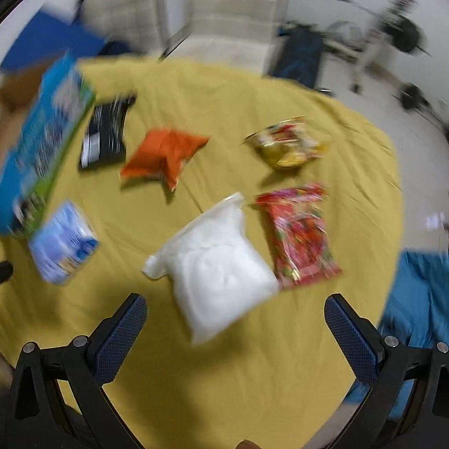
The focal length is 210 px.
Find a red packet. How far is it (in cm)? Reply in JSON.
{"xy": [297, 235], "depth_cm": 24.4}
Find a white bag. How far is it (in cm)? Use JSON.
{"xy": [216, 262], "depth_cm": 19.6}
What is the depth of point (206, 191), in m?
0.248
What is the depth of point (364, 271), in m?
0.247
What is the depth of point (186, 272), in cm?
19.9
